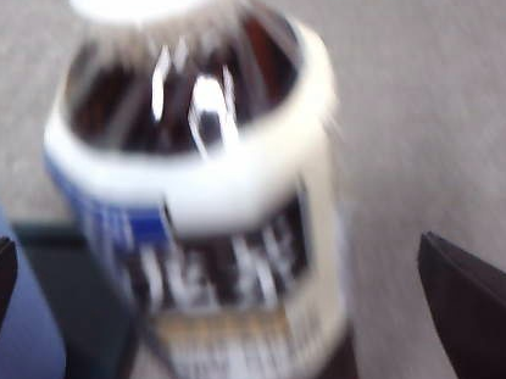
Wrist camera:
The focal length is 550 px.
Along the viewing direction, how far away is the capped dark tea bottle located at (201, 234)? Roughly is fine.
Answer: 11 cm.
